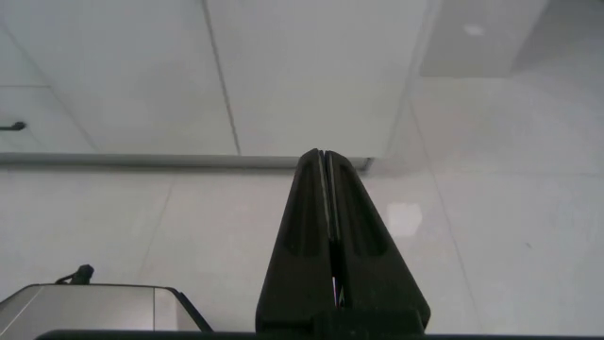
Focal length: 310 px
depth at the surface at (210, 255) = 77cm
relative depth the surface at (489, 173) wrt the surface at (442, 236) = 13cm
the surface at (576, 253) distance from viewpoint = 77cm
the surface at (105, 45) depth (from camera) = 60cm
